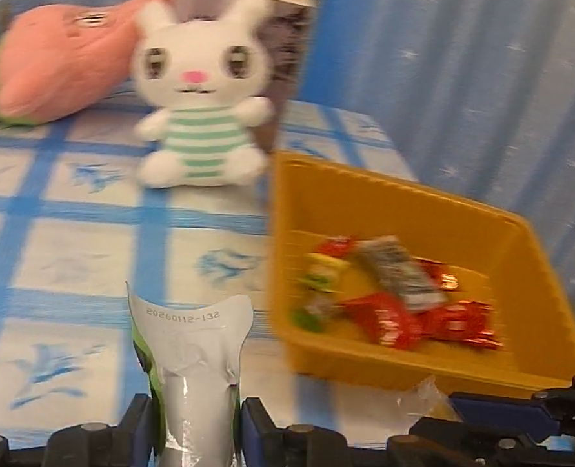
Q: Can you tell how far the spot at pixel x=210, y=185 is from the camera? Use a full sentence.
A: The distance between the lens and the spot at pixel x=210, y=185 is 0.458 m.
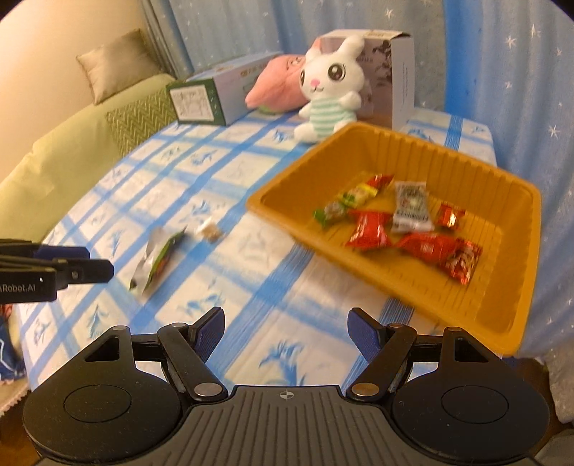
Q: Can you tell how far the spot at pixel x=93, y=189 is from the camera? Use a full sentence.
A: The distance between the lens and the spot at pixel x=93, y=189 is 0.542 m.
